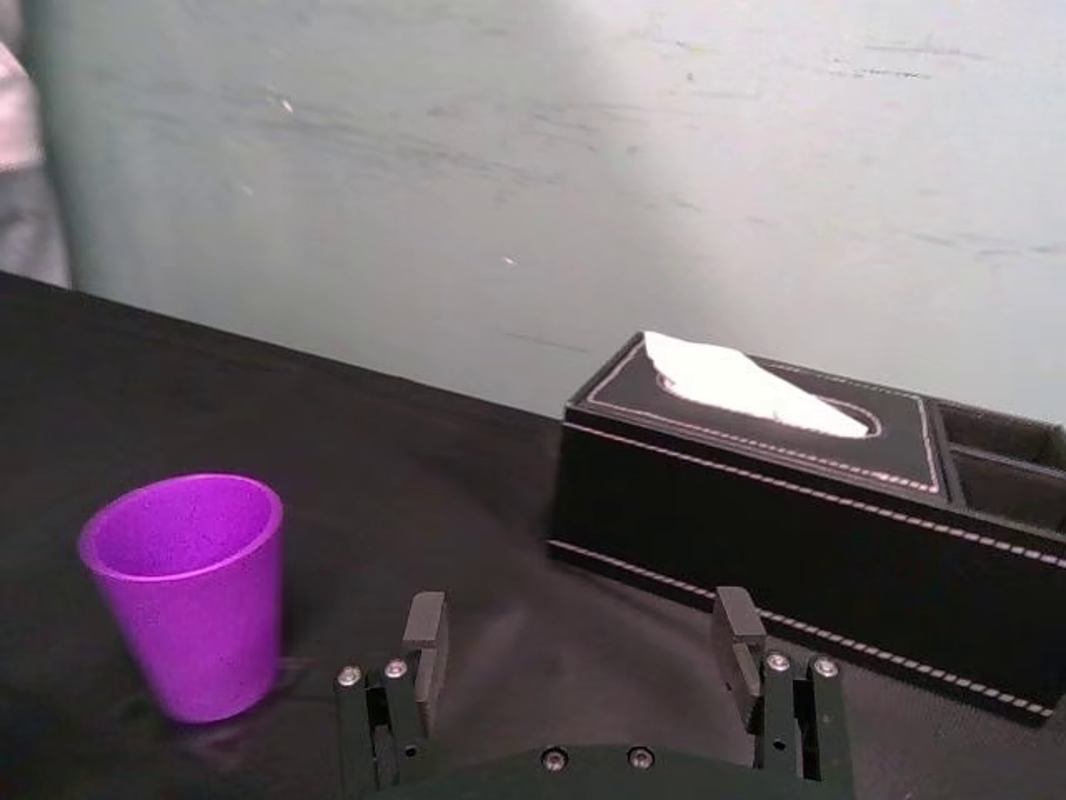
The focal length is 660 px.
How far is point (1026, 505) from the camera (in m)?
0.315
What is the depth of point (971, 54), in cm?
52.3
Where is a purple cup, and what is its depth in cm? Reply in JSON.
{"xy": [189, 590], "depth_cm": 21.5}
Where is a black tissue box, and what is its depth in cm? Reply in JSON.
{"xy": [800, 502], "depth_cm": 28.8}
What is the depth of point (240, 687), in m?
0.253
